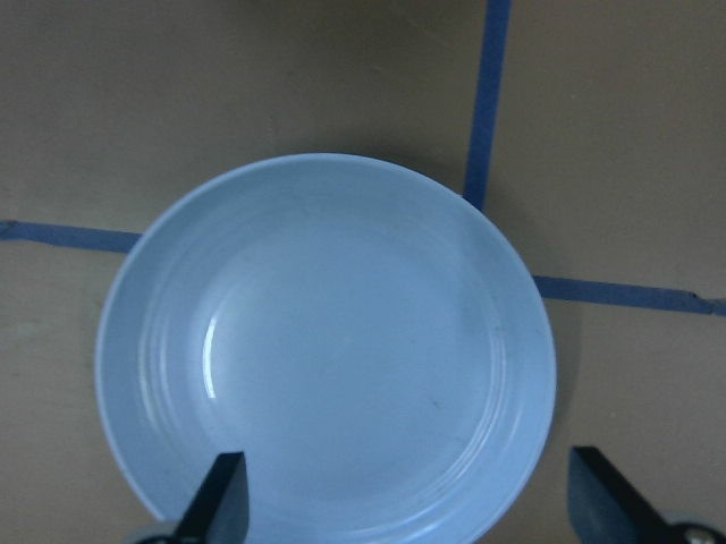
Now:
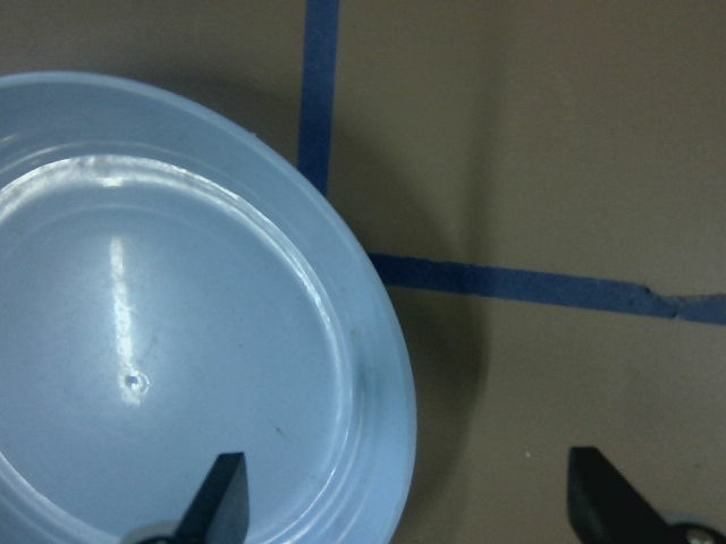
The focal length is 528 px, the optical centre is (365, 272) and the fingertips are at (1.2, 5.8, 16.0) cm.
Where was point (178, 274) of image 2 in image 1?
[371, 289]
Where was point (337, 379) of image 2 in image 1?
[484, 364]
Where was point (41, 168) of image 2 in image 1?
[275, 216]
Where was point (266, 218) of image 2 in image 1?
[442, 251]
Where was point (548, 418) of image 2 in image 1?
[626, 388]
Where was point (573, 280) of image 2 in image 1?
[645, 289]
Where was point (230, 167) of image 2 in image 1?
[423, 215]
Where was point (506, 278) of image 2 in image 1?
[600, 289]
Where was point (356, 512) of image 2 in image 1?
[495, 461]
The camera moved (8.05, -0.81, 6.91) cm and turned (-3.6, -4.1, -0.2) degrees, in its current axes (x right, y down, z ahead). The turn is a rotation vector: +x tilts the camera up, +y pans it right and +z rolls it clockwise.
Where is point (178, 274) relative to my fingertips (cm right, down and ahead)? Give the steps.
In image 1: (371, 289)
Lens distortion: small
Corrected for the turn = (371, 289) rotated by (3.6, 4.1, 0.2) degrees = (409, 256)
Shift in x = 409 − 178 = 231 px
Pixels from centre = 409 − 365 = 44 px
Depth = (focal length × move right − pixels from centre × move ahead) / shift = (528 × 8.05 − 44 × 6.91) / 231 = (4250.4 − 304.04) / 231 = 3946.36 / 231 = 17.1 cm
Right of the camera = (x − centre x) × depth / focal length = (178 − 365) × 17.1 / 528 = -6.1 cm
Down from the camera = (y − centre y) × depth / focal length = (274 − 272) × 17.1 / 528 = 0.1 cm
From the fingertips = (right, down, depth) − fingertips = (-6.1, 0.1, 17.1) − (1.2, 5.8, 16.0) = (-7.3, -5.7, 1.1) cm
Is that point where the fingertips would close? no
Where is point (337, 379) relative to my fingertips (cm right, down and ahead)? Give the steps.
In image 1: (484, 364)
Lens distortion: small
Corrected for the turn = (484, 364) rotated by (3.6, 4.1, 0.2) degrees = (523, 332)
Shift in x = 523 − 337 = 186 px
Pixels from centre = 523 − 365 = 158 px
Depth = (focal length × move right − pixels from centre × move ahead) / shift = (528 × 8.05 − 158 × 6.91) / 186 = (4250.4 − 1091.78) / 186 = 3158.62 / 186 = 17.0 cm
Right of the camera = (x − centre x) × depth / focal length = (337 − 365) × 17.0 / 528 = -0.9 cm
Down from the camera = (y − centre y) × depth / focal length = (379 − 272) × 17.0 / 528 = 3.4 cm
From the fingertips = (right, down, depth) − fingertips = (-0.9, 3.4, 17.0) − (1.2, 5.8, 16.0) = (-2.1, -2.4, 1.0) cm
Is that point where the fingertips would close? no
